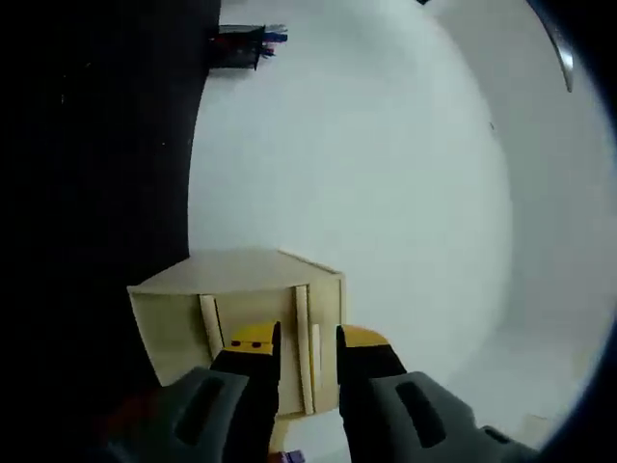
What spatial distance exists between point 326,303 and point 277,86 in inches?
15.94

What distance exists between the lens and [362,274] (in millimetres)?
395

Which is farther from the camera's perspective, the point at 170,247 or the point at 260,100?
the point at 260,100

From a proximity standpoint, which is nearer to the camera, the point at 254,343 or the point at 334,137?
the point at 254,343

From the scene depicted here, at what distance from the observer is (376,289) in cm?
40.8

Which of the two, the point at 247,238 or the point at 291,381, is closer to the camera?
the point at 291,381

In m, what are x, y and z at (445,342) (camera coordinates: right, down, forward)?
(0.477, 0.400, 0.533)

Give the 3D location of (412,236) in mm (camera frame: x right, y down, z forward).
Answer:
(242, 14, 454)

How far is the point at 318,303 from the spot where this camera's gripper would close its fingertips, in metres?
0.009

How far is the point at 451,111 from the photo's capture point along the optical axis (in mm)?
596

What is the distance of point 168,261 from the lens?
175 mm

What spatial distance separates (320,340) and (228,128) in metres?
0.345

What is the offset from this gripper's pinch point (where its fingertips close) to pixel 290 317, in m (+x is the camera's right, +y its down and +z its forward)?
(-0.012, 0.006, 0.000)

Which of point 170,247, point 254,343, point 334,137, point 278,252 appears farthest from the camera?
point 334,137

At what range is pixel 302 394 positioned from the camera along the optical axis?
125mm

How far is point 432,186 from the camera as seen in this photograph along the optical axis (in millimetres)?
495

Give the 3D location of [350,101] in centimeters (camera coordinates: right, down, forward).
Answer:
(8.7, -29.7, 39.6)

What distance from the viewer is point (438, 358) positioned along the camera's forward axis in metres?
0.519

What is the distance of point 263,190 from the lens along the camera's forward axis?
0.327 m

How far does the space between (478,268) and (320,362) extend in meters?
0.835

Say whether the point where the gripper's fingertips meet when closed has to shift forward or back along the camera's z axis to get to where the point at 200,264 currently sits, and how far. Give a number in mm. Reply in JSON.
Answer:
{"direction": "forward", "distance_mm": 76}

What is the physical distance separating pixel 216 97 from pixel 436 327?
0.816 metres

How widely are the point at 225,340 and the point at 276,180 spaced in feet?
0.899

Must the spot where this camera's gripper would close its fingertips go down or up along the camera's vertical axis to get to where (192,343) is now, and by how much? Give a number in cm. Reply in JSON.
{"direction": "down", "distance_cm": 2.2}

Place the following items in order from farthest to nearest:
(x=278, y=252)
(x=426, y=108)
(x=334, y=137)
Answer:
(x=426, y=108) > (x=334, y=137) > (x=278, y=252)

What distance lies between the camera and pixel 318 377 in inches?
5.06

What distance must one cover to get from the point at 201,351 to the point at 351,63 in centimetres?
63.4
